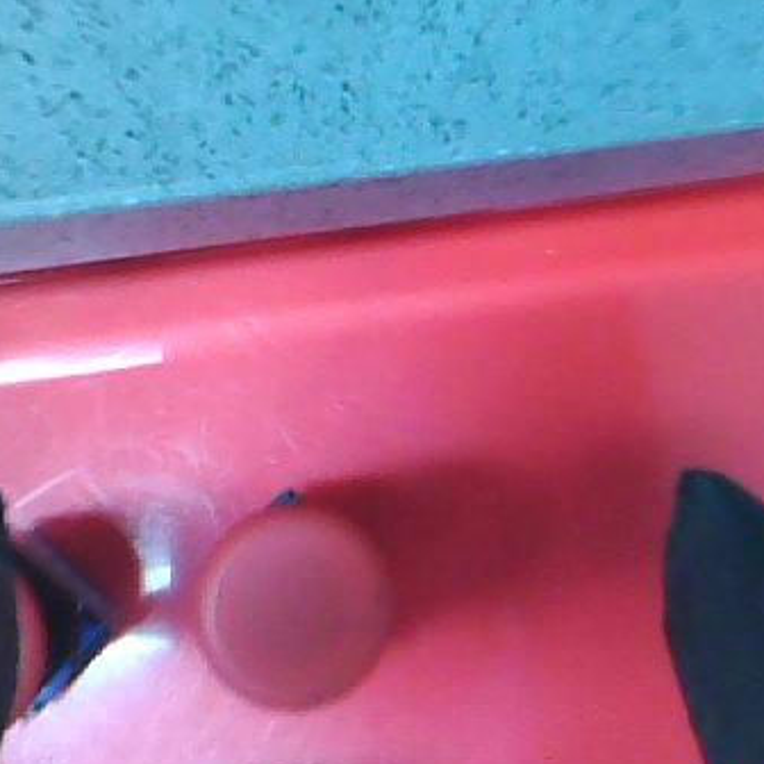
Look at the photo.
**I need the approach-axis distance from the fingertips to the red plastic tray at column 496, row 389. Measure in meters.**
Approx. 0.17m.

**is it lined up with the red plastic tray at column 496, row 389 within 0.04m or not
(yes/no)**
no

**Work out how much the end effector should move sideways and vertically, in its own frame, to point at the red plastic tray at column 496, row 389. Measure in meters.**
Right 0.04m, down 0.07m.

